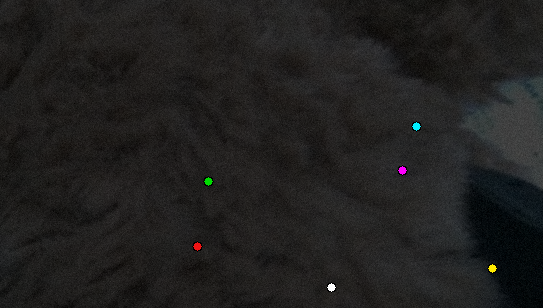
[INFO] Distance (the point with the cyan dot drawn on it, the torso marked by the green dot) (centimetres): 3.2
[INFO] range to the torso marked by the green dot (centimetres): 8.1
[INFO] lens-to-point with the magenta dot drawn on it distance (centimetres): 8.7
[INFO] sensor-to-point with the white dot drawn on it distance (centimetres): 7.6
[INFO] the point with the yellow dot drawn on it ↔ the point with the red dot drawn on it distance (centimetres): 4.1
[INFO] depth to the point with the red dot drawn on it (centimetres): 7.7
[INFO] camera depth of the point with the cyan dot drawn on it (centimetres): 9.2
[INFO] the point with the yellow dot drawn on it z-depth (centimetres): 8.7
